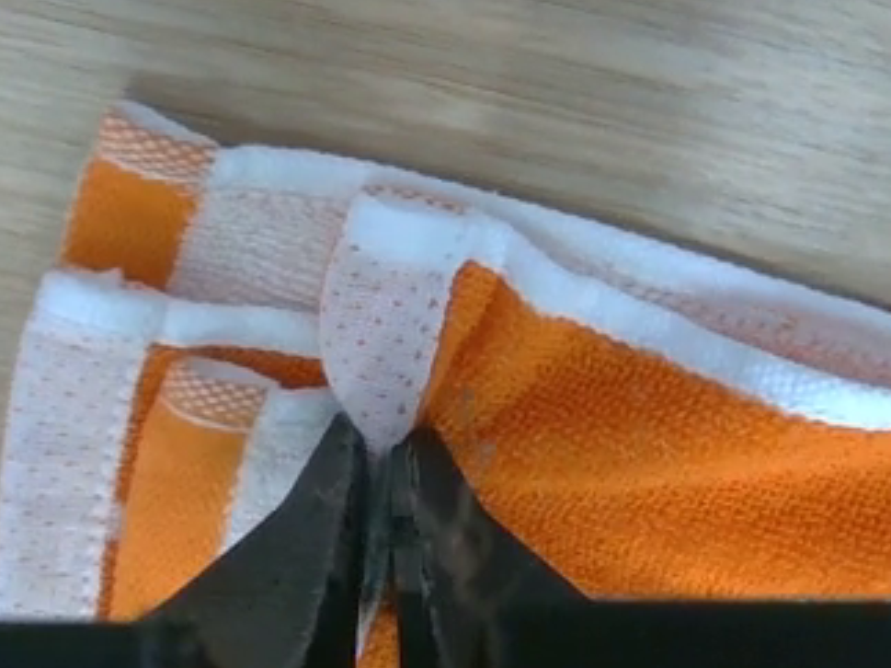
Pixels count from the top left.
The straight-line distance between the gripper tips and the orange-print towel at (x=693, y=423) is 1.6 inches.
